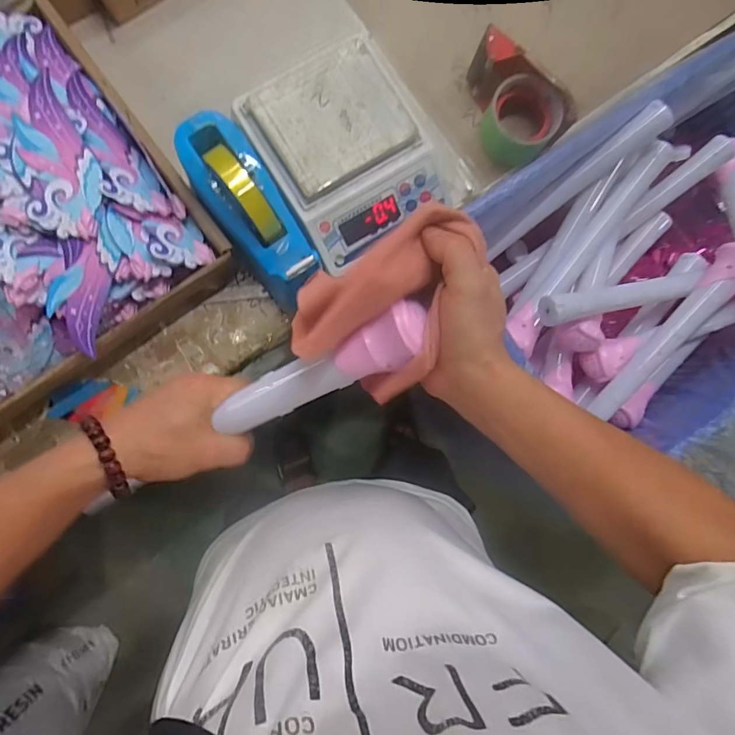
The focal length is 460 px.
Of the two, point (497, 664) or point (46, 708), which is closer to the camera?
point (497, 664)

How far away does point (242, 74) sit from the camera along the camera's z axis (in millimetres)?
581

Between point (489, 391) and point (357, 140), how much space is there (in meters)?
0.341

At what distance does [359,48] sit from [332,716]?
0.585 m

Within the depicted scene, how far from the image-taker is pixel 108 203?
0.475 m

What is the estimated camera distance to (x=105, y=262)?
0.469m

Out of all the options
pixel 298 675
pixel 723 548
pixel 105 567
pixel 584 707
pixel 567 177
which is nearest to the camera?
pixel 584 707

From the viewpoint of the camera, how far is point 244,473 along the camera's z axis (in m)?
1.206

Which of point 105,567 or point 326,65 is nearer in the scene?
point 326,65

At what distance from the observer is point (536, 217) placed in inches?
22.42

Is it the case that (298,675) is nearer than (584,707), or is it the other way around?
(584,707)

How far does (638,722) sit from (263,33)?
2.394 feet

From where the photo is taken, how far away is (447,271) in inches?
11.07

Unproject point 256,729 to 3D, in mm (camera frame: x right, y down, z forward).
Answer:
(-51, 165, 211)

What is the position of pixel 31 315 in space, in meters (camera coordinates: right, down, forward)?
(-0.355, -0.055, 0.490)

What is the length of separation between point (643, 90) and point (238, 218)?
472mm

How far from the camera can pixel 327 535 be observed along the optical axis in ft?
1.059

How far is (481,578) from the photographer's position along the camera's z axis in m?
0.314

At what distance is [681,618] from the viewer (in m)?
0.246

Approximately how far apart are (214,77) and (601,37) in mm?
507

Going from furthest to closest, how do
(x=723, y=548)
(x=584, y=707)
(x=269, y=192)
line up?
(x=269, y=192) → (x=723, y=548) → (x=584, y=707)

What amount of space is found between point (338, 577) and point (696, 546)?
212 millimetres

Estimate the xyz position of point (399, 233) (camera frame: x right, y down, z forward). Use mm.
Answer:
(19, -80, 275)
